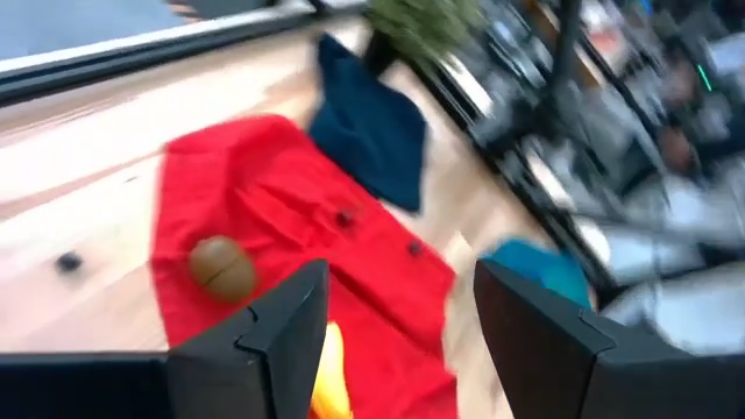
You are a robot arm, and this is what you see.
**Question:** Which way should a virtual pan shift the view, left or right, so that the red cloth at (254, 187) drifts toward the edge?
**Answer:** right

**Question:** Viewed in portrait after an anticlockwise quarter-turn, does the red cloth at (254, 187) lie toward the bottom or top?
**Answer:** bottom

